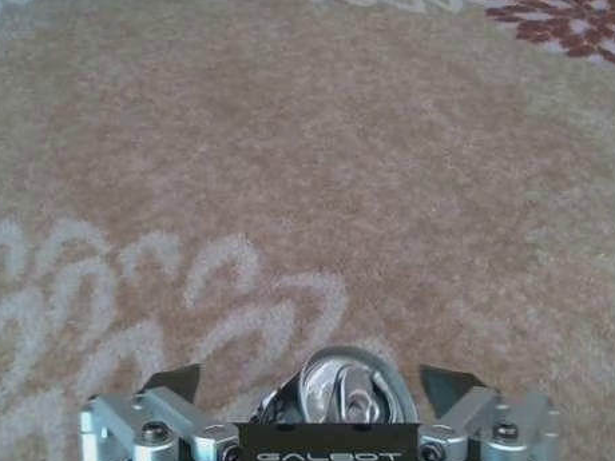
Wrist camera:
[request] Is the point at (606, 410) further back in the scene than the point at (205, 237)?
(A) Yes
(B) No
[reply] B
[request] If I'm looking through this camera, how far away is the point at (510, 63)?
(A) 235 mm
(B) 464 mm
(C) 119 mm
[reply] B
[request] How far does the camera sit from the point at (449, 198)?
(A) 200 mm
(B) 334 mm
[reply] B
[request] Checking: how far is the floor located at (306, 162) from my camera right now?
(A) 523 mm
(B) 350 mm
(C) 780 mm
[reply] B
[request] Any idea how far the point at (606, 410) is from the point at (449, 198)?
(A) 21 mm
(B) 148 mm
(C) 77 mm
(D) 40 mm
[reply] B
